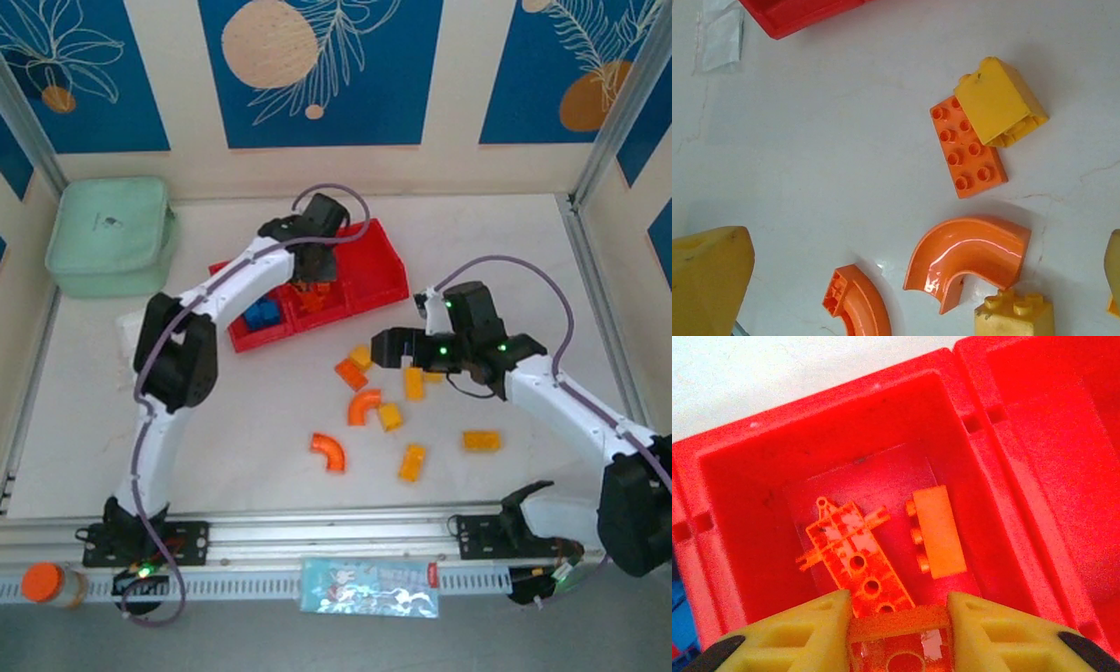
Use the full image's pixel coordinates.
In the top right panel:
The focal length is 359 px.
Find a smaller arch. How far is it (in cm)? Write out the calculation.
Position in the image: (855, 303)
Edges: (842, 320), (877, 290)
Size in the image = √((877 - 842)² + (320 - 290)²) = 46 px
Real size ≈ 3.5 cm
Depth = focal length × real size / size in the image = 359 × 3.5 / 46 = 27.3 cm
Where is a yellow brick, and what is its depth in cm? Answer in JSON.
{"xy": [999, 102], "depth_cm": 19.0}
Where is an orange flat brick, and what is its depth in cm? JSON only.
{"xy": [967, 146], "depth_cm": 22.0}
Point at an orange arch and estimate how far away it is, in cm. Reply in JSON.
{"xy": [967, 257], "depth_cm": 21.1}
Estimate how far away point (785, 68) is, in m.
0.366
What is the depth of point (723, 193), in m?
0.413
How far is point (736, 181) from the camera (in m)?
0.400
